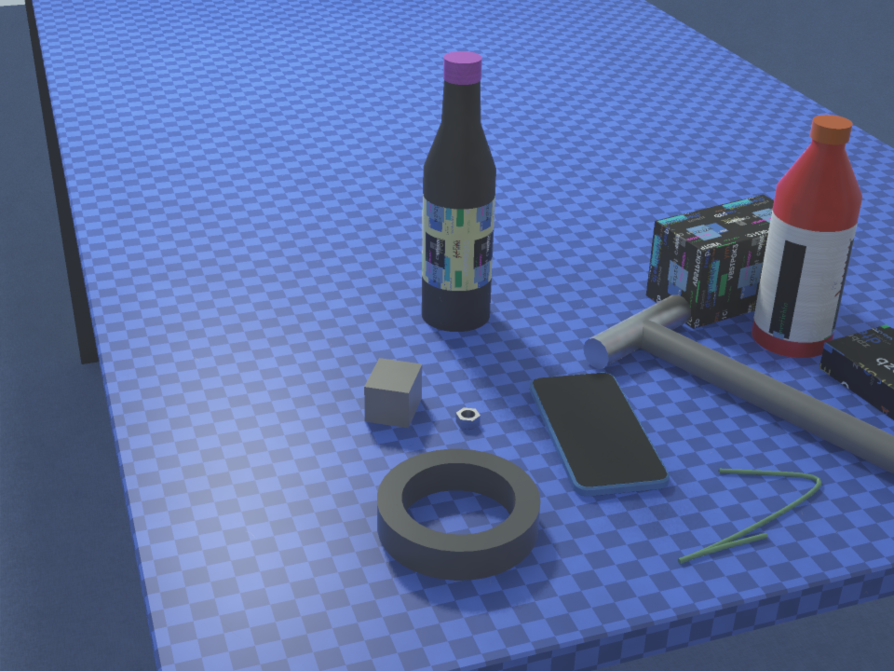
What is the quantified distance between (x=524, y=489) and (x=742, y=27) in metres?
4.386

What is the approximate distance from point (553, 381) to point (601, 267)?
0.727 feet

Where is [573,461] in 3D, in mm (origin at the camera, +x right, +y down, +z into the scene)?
(90, 90, 881)

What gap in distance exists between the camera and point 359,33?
1.767 m

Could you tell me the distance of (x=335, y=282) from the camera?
1.121 meters

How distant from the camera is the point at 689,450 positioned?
90.9cm

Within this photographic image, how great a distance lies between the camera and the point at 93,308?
1.071 meters

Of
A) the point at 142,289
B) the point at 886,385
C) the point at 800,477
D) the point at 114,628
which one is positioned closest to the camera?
the point at 800,477

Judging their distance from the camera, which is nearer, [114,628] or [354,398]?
[354,398]

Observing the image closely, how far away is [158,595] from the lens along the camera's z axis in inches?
30.15

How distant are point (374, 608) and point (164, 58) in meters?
1.097

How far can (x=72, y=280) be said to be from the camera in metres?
2.537

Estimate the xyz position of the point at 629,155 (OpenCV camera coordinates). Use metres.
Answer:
(0.207, -0.205, 1.395)

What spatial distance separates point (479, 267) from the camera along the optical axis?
1.025 m

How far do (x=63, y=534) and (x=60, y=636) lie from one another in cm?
25.6

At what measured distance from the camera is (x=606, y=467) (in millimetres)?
876

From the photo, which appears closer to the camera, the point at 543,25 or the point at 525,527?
the point at 525,527
